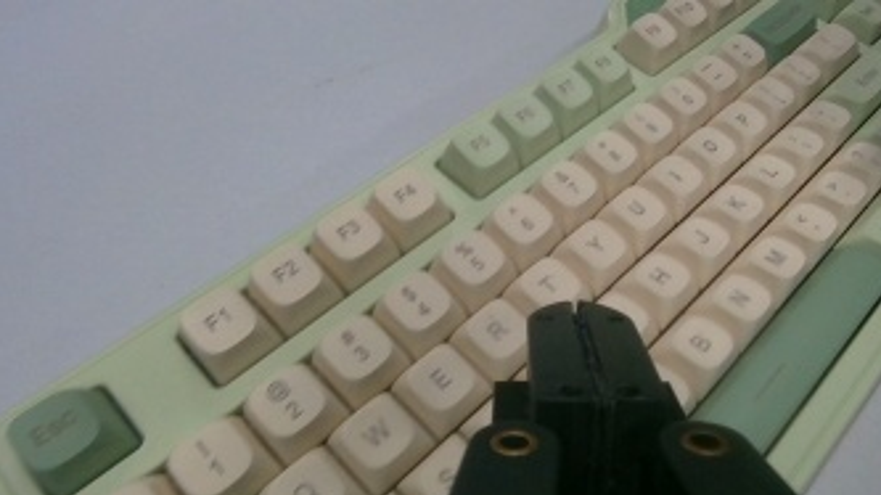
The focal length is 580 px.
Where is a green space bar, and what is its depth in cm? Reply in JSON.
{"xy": [760, 393], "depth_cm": 13.7}
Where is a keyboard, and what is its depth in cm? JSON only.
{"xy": [705, 183], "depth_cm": 17.5}
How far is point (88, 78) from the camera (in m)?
0.242
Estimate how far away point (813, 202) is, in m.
0.171
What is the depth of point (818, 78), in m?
0.203
